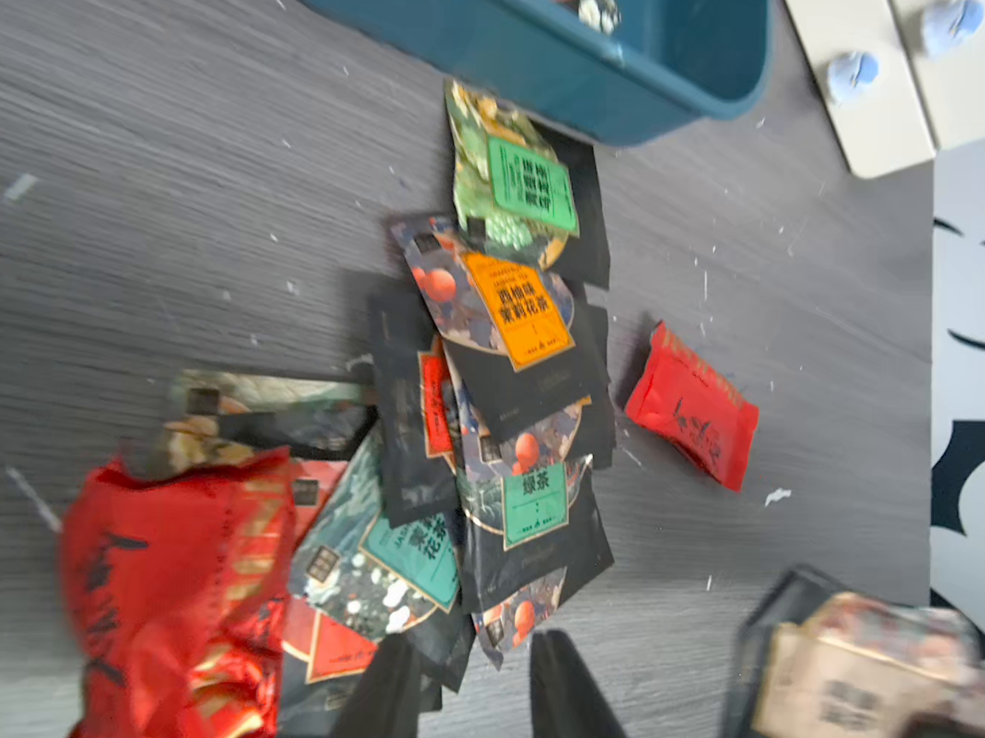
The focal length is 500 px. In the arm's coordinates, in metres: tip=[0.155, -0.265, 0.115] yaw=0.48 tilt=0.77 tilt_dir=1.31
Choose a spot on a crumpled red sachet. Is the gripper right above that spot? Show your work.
Crumpled red sachet: pixel (174, 607)
Spot straight below the gripper: (326, 564)
Gap right in the image ~ -0.045 m
Gap up in the image ~ 0.002 m
Image right, in the arm's axes = (cos(yaw), sin(yaw)) = (cos(0.48), sin(0.48)) = (0.887, 0.462)
Image up, in the arm's axes = (-sin(yaw), cos(yaw)) = (-0.462, 0.887)
Move = gap right * image right + gap up * image up = -0.045 * (0.887, 0.462) + 0.002 * (-0.462, 0.887) = (-0.041, -0.019) m
Target = tip + move = (0.155, -0.265) + (-0.041, -0.019) = (0.114, -0.284) m
Distance to move = sqrt((-0.041)**2 + (-0.019)**2) = 0.045 m
Lined up (within 0.02 m)? 0.045 >= 0.02, so no
